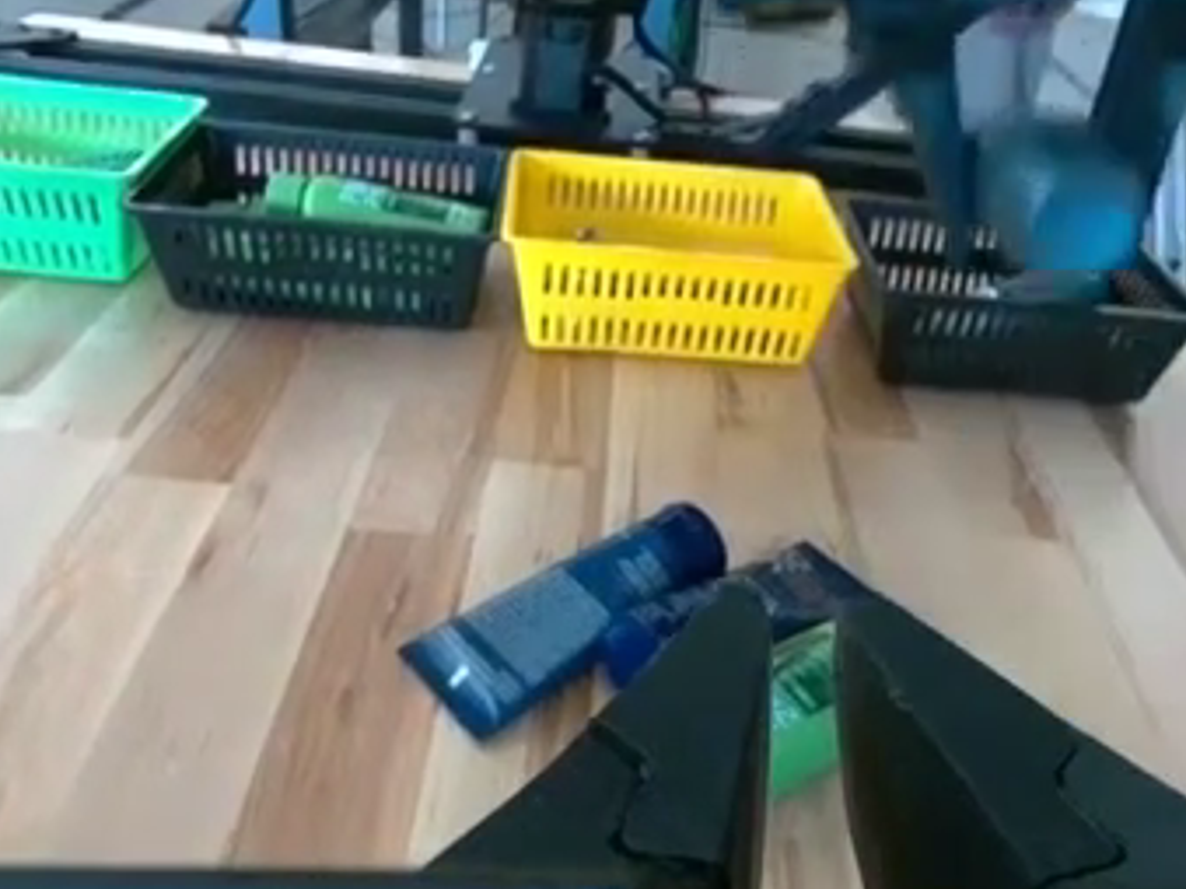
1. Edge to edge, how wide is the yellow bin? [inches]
5.8 inches
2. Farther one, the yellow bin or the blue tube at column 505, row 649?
the yellow bin
